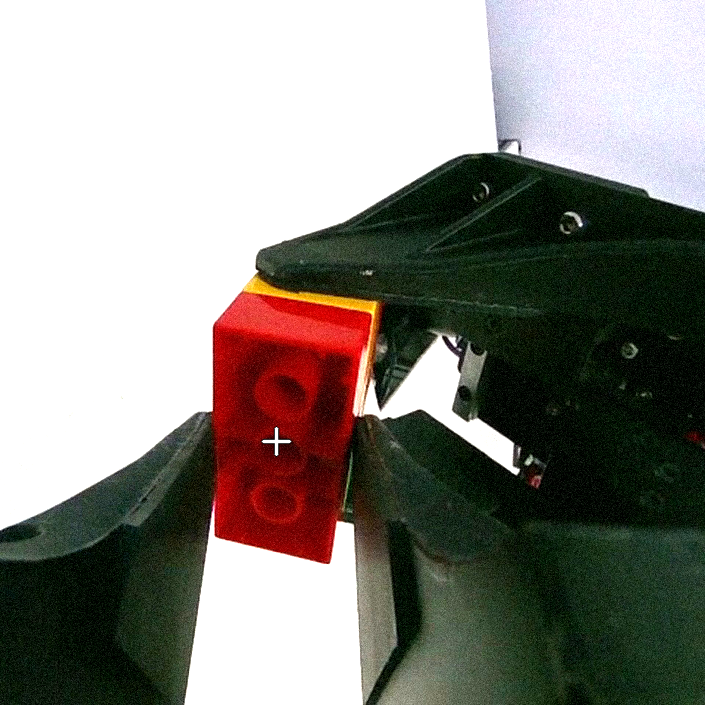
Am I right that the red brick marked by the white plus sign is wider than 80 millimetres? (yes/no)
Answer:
no
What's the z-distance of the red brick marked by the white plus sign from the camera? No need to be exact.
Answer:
138 millimetres
